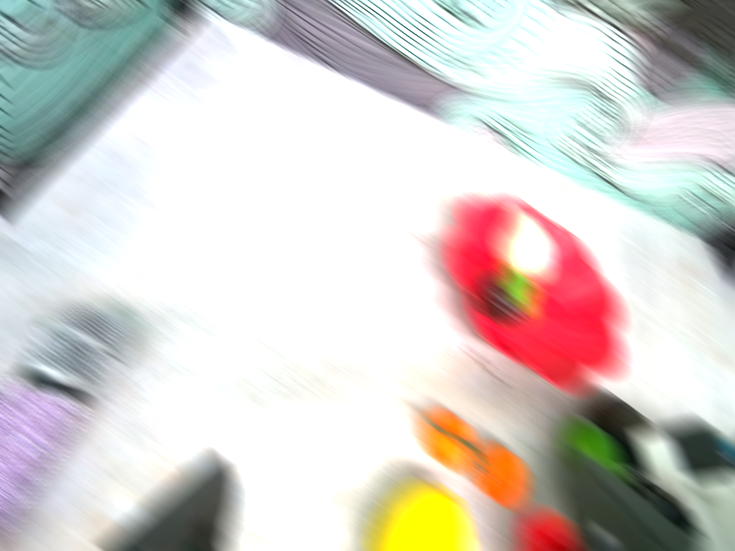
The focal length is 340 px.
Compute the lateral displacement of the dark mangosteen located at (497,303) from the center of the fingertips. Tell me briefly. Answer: Something like 12.0 cm right.
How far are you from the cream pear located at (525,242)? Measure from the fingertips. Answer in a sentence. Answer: The cream pear located at (525,242) is 40.2 cm away.
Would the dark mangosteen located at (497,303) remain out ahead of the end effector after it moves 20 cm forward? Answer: yes
